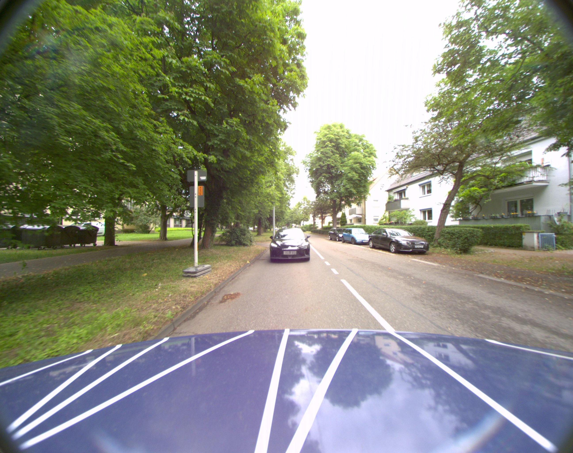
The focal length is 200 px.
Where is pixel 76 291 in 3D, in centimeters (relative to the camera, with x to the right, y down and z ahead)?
(-482, 143, 460)

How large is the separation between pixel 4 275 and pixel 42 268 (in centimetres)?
107

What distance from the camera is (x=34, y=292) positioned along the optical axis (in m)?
4.58

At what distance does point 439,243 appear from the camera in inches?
453

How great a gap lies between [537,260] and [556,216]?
20.8 ft

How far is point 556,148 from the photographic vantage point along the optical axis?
698 cm

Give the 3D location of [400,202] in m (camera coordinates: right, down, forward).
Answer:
(15.12, -3.45, 27.03)

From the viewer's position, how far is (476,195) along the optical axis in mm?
14464

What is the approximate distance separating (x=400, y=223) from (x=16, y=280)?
102ft

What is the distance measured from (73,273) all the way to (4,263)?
441 centimetres

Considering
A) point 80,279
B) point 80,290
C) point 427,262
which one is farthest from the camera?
point 427,262

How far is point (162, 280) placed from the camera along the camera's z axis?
18.8 ft

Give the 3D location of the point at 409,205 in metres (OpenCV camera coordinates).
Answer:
(14.76, -2.84, 24.45)

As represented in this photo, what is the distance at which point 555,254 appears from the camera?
33.8ft

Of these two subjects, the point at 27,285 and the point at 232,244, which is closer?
the point at 27,285

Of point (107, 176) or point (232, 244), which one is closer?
point (107, 176)

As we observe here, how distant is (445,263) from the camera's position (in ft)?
28.4

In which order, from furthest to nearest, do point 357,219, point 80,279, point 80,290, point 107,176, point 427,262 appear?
1. point 357,219
2. point 427,262
3. point 80,279
4. point 80,290
5. point 107,176

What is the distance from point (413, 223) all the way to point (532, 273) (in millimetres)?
18012

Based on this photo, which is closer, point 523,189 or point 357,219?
point 523,189

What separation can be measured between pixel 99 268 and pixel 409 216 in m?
25.1

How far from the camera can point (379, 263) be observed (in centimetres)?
890

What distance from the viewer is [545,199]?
1248 cm
